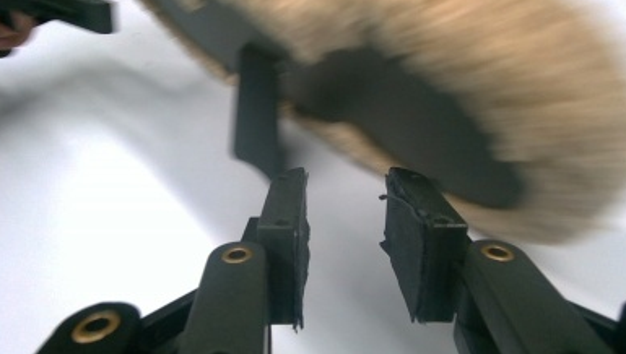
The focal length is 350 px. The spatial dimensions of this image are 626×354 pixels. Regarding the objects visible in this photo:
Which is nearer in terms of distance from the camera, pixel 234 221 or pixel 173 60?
pixel 234 221

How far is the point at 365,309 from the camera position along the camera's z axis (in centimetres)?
15.7

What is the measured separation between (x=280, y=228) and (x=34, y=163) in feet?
0.91

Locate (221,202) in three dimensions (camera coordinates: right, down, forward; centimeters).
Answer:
(-5.4, 1.5, 21.0)

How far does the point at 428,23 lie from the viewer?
8.1cm

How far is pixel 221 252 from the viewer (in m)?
0.07

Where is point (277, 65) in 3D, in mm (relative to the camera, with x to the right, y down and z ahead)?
(-17, -53, 170)

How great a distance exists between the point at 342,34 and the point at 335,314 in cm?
11.7

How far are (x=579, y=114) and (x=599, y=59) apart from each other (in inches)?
0.45

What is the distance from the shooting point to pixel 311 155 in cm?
22.2

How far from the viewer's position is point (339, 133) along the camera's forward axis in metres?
0.20

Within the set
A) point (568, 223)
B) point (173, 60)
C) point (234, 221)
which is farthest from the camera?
point (173, 60)

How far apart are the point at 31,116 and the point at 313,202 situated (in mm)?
274

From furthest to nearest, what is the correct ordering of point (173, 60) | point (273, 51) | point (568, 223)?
point (173, 60) > point (273, 51) > point (568, 223)

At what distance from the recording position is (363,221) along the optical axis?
0.19m

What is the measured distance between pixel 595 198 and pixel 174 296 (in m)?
0.17

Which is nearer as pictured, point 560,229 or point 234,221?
point 560,229

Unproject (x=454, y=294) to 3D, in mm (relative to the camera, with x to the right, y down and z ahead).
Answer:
(30, 25, 74)

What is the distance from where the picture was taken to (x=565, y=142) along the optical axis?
3.15 inches

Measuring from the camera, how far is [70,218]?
22.1 cm

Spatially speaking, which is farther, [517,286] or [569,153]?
[569,153]

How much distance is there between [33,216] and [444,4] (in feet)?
0.87

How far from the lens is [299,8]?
0.11 m
